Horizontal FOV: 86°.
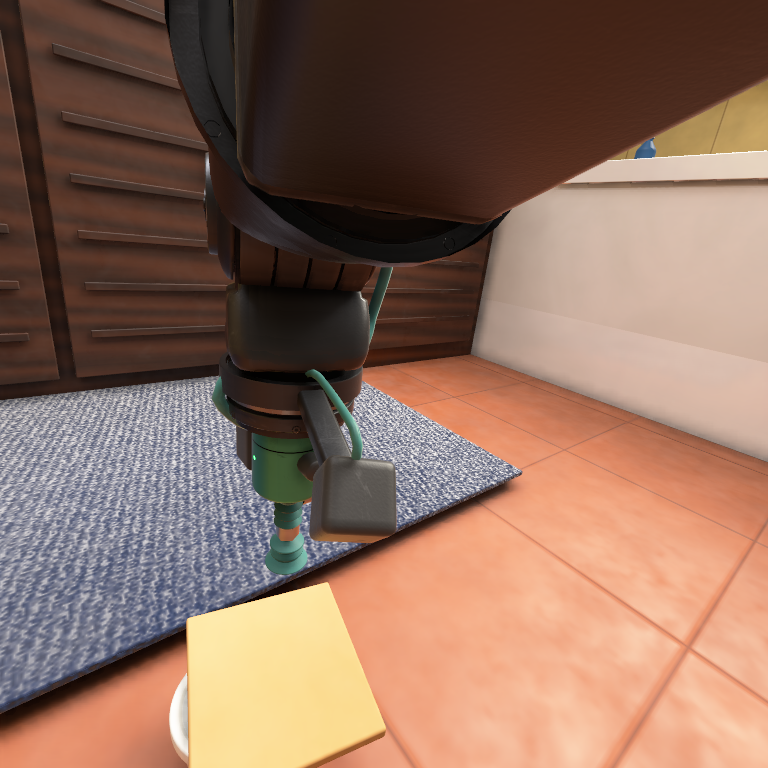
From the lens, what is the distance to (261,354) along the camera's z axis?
16.7 centimetres

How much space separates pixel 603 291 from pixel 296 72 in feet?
3.962

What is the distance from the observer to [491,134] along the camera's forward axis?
0.194ft

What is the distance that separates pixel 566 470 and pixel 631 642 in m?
0.348

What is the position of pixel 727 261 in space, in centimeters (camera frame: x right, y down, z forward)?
(73.7, -26.3, 87.4)

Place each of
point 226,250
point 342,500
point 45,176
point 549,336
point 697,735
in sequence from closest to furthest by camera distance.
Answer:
point 342,500, point 226,250, point 697,735, point 45,176, point 549,336

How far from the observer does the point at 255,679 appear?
0.268 metres

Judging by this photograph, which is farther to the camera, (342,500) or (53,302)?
(53,302)

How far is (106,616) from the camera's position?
1.149ft

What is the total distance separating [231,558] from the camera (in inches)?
16.74

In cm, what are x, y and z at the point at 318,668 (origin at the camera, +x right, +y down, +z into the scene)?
(-4.5, 19.5, 27.9)

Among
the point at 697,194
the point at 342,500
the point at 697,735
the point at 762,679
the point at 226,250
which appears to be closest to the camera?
the point at 342,500

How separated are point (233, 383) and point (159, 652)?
0.320m

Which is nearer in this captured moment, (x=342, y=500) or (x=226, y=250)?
(x=342, y=500)

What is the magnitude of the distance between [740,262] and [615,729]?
0.937m

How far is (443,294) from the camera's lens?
1.244 metres

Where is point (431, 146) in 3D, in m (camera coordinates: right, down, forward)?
(0.007, -0.036, 0.062)

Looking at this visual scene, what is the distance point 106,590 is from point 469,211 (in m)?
0.455

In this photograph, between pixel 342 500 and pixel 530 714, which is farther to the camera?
pixel 530 714

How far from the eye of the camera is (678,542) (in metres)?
0.577

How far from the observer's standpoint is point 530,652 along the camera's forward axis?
15.46 inches

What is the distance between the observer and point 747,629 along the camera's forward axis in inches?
17.60

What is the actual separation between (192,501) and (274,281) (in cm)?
42.9
